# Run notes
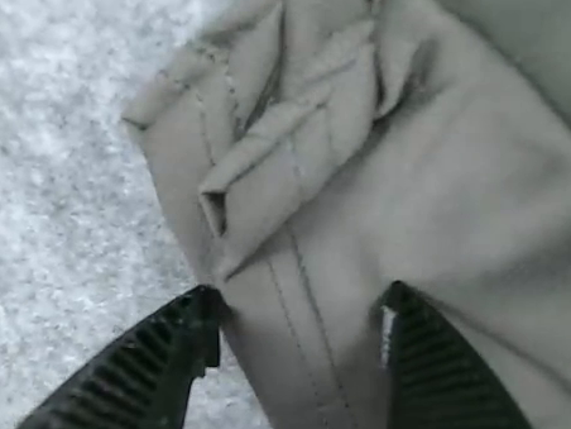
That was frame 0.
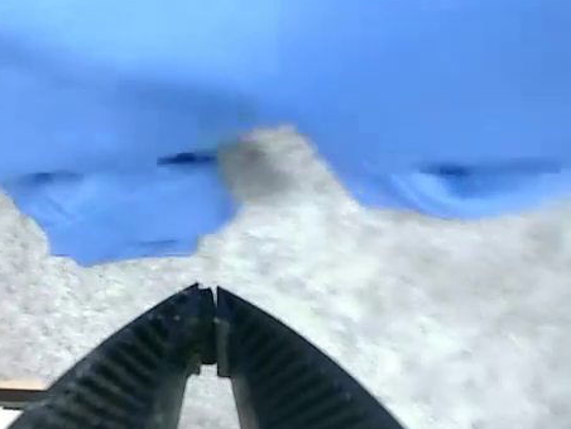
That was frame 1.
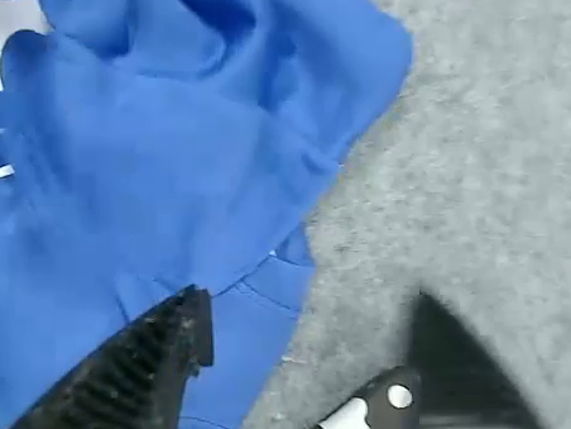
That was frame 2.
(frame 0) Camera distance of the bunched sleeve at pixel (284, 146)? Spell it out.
ten centimetres
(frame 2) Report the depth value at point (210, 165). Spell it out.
twenty-three centimetres
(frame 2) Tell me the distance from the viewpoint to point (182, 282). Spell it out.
twenty-four centimetres
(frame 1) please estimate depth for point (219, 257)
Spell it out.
eighteen centimetres
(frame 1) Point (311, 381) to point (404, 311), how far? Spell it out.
ten centimetres
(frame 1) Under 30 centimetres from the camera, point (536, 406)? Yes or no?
yes
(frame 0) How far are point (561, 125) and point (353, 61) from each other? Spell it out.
four centimetres
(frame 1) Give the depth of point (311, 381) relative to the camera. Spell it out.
ten centimetres
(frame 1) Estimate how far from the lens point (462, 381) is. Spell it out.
twenty-one centimetres
